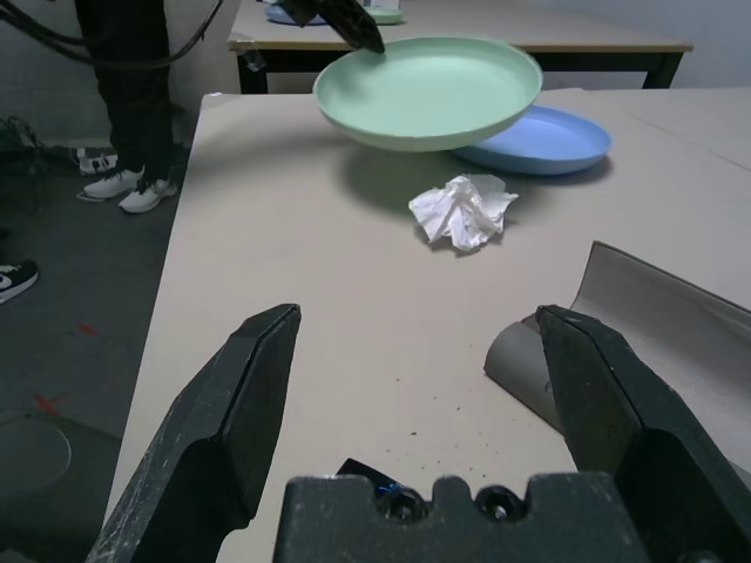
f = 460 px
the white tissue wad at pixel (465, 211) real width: 5.1 cm
